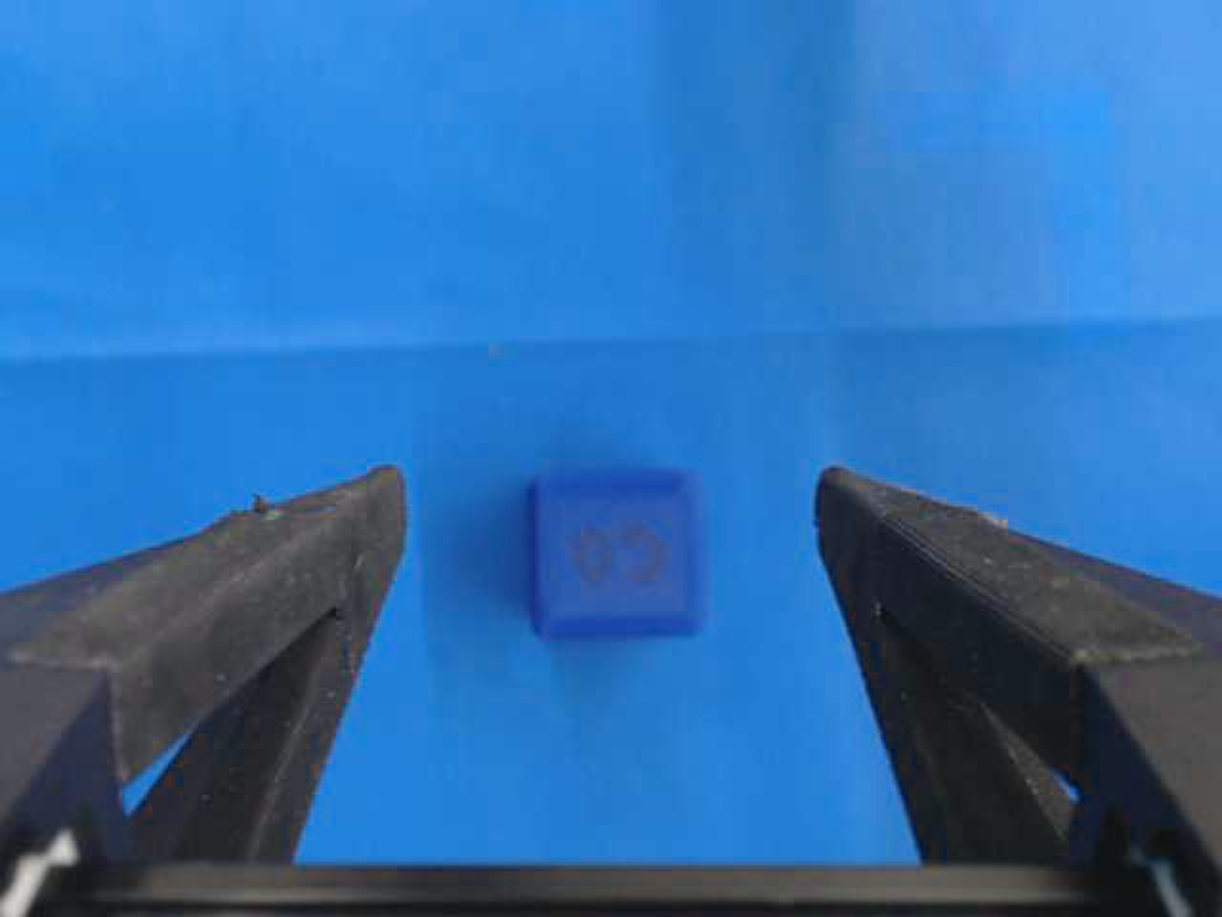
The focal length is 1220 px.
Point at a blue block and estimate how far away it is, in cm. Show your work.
Pixel: (615, 551)
Edge pixels: (534, 554), (702, 551)
Size in pixels = √((702 - 534)² + (554 - 551)²) = 168 px
Real size ≈ 3.9 cm
Distance = focal length · real size / size in pixels = 1220 · 3.9 / 168 = 28.3 cm
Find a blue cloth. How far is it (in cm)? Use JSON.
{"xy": [611, 191], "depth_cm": 32.7}
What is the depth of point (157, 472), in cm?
32.0
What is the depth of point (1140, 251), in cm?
33.3
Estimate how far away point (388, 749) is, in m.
0.319
